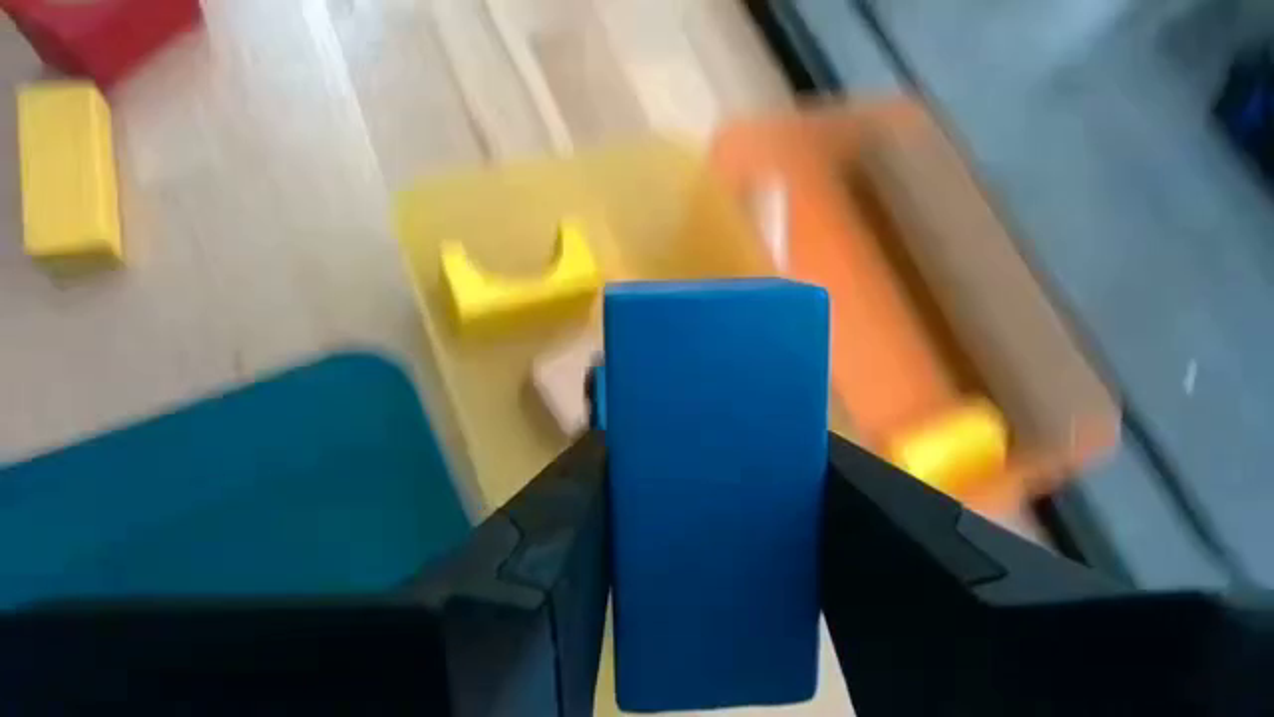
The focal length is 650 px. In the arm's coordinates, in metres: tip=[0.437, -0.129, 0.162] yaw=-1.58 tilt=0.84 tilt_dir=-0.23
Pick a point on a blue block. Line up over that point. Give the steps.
Blue block: pixel (715, 478)
Where the gripper would land: (699, 469)
Error right in the picture ≈ -0.006 m (measured parallel to the ground, though from here the point appears right of the landing spot)
Error up in the picture ≈ -0.007 m
Picture right, in the arm's axes = (cos(yaw), sin(yaw)) = (cos(-1.58), sin(-1.58)) = (-0.009, -1.000)
Picture up, in the arm's axes = (-sin(yaw), cos(yaw)) = (1.000, -0.009)
Move = error right × picture right + error up × picture up = -0.006 × (-0.009, -1.000) + (-0.007) × (1.000, -0.009) = (-0.007, 0.006) m
Goal = tip + move = (0.437, -0.129) + (-0.007, 0.006) = (0.430, -0.123) m
Distance to move = √((-0.007)² + 0.006²) = 0.009 m
Lined up to begin with (within 0.02 m)? 0.009 < 0.02, so yes
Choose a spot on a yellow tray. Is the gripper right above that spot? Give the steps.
Yellow tray: pixel (598, 220)
Where the gripper would land: (699, 469)
Error right in the picture ≈ 0.004 m
Error up in the picture ≈ 0.156 m
Picture right, in the arm's axes = (cos(yaw), sin(yaw)) = (cos(-1.58), sin(-1.58)) = (-0.009, -1.000)
Picture up, in the arm's axes = (-sin(yaw), cos(yaw)) = (1.000, -0.009)
Move = error right × picture right + error up × picture up = 0.004 × (-0.009, -1.000) + 0.156 × (1.000, -0.009) = (0.156, -0.005) m
Goal = tip + move = (0.437, -0.129) + (0.156, -0.005) = (0.593, -0.134) m
Distance to move = √(0.156² + (-0.005)²) = 0.156 m
Lined up (within 0.02 m)? 0.156 ≥ 0.02, so no
